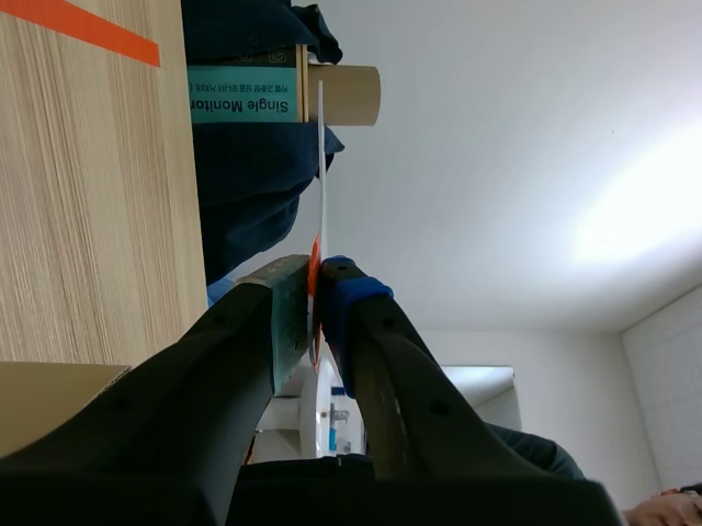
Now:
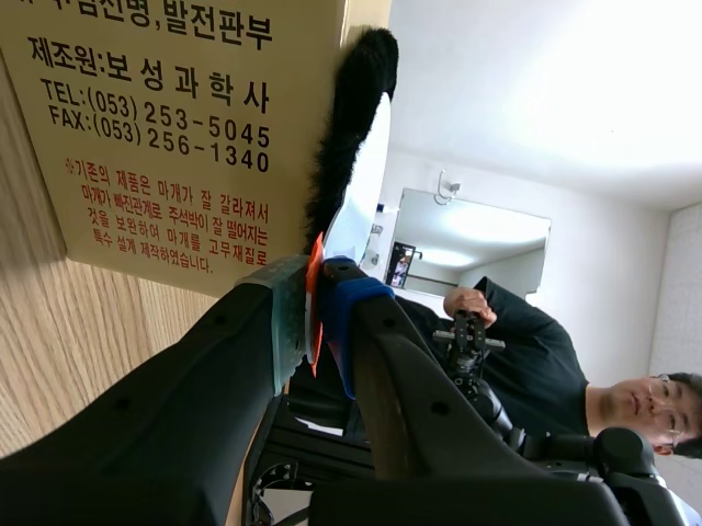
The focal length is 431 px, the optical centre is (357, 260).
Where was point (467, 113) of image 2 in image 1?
[404, 285]
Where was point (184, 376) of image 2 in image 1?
on the gripper
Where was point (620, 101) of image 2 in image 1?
[534, 255]
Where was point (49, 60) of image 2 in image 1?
out of view
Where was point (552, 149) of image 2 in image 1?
[491, 301]
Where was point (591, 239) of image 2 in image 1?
[557, 375]
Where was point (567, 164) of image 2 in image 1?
[510, 311]
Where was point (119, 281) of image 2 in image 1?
out of view
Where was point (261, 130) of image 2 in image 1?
out of view
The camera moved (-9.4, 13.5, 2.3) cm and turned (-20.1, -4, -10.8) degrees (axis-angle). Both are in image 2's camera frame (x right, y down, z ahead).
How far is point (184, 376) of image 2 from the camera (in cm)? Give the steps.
Same point in image 1: it moves with the camera, so can't triangulate
Depth by eye: about 6.7 cm
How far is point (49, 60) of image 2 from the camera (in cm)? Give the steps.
Same point in image 1: out of view, so can't triangulate
Depth by eye: about 12.5 cm
